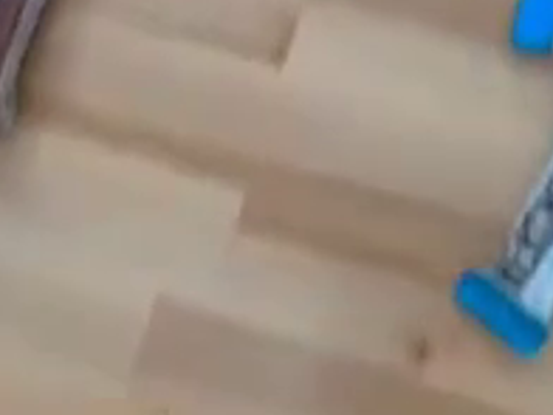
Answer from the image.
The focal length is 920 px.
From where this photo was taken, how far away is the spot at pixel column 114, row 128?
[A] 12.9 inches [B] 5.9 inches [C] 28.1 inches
[A]
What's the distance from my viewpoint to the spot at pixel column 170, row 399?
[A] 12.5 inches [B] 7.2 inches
[A]
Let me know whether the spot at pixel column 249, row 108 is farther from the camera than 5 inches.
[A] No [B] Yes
[B]
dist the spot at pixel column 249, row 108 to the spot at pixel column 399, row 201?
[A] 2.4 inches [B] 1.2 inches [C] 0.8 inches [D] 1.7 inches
[A]
